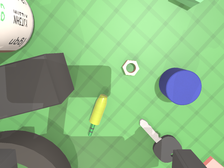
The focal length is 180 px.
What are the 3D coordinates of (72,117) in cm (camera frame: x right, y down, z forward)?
(-3.8, 3.2, 17.3)

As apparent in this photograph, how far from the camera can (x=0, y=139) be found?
6.17 inches

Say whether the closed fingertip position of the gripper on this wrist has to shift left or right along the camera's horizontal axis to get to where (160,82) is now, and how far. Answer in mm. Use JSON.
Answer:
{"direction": "right", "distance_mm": 54}

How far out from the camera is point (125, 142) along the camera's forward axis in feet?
0.585

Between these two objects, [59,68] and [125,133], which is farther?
[125,133]

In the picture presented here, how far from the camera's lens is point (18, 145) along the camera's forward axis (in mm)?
152

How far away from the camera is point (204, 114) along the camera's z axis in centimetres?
17.4

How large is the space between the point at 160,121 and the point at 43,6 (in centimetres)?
14.9

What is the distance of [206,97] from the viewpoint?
0.171 m

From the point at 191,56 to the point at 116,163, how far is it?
0.415 ft

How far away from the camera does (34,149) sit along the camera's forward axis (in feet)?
0.507

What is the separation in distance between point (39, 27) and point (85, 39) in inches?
1.62

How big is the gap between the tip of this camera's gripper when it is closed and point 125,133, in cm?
6.6

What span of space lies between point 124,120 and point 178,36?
92mm

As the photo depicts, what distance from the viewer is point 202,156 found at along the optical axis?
0.182 meters

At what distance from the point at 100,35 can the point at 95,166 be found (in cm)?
12.8

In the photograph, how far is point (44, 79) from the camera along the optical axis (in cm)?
11.8

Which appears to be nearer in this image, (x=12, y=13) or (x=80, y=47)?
(x=12, y=13)

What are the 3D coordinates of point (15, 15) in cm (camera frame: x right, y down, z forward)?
(-6.5, -4.6, 12.3)

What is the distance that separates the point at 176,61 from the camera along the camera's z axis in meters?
0.164

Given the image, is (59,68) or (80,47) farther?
(80,47)

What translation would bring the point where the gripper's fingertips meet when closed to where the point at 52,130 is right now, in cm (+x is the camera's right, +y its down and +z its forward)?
(-4.6, -0.7, 6.0)

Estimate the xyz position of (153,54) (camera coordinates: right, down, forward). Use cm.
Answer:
(3.7, -2.7, 16.3)

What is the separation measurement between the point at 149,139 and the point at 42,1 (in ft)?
0.522
